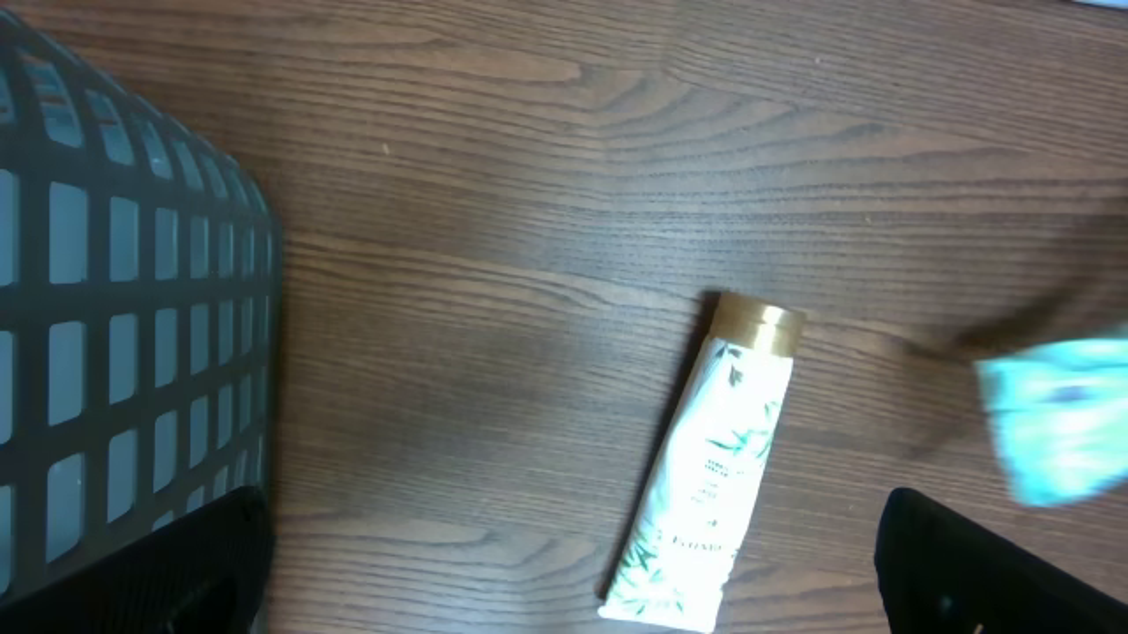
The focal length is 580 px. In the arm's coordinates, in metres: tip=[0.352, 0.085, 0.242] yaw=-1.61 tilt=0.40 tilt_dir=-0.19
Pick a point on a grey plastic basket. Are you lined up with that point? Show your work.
Grey plastic basket: at (143, 238)
Going straight down, the gripper lands at: (537, 351)
Error right in the image ≈ -0.127 m
Error up in the image ≈ 0.053 m
Image right, in the arm's axes = (cos(yaw), sin(yaw)) = (cos(-1.61), sin(-1.61)) = (-0.039, -0.999)
Image up, in the arm's axes = (-sin(yaw), cos(yaw)) = (0.999, -0.039)
Move = error right · image right + error up · image up = -0.127 · (-0.039, -0.999) + 0.053 · (0.999, -0.039) = (0.058, 0.125) m
Target = tip + move = (0.352, 0.085) + (0.058, 0.125) = (0.410, 0.210) m
Length of the move = √(0.058² + 0.125²) = 0.138 m
Lined up (within 0.02 m)? 0.138 ≥ 0.02, so no
